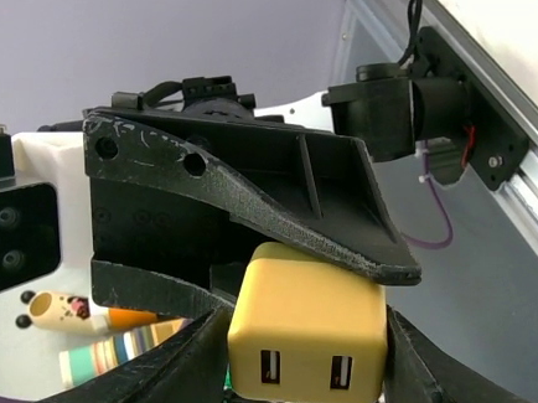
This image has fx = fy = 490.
From the image, the width of the yellow plug at pixel <306, 331> is estimated at 0.039 metres.
The camera sees the yellow plug at pixel <306, 331> at a depth of 0.121 metres.
